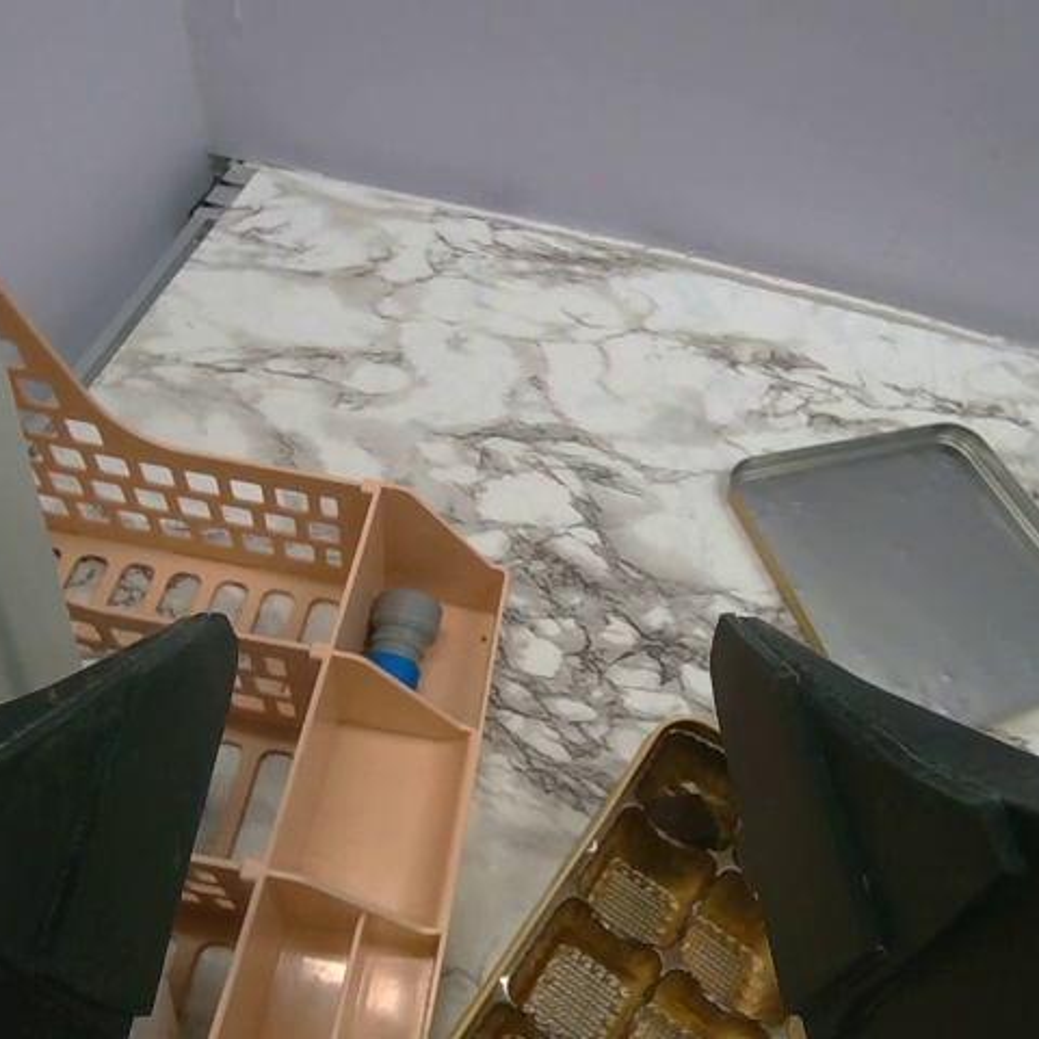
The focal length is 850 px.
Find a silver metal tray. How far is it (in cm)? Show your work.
Position in the image: (918, 568)
Endpoints: (820, 446), (1031, 706)
Size in the image = √((1031 − 820)² + (706 − 446)²) = 335 px
Real size ≈ 18.7 cm
Distance = focal length × real size / size in the image = 850 × 18.7 / 335 = 47.4 cm
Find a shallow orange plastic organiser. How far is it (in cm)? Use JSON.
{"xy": [332, 921], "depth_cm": 30.1}
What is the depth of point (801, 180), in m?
0.58
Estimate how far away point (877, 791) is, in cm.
8.4
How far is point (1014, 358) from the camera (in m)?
0.61
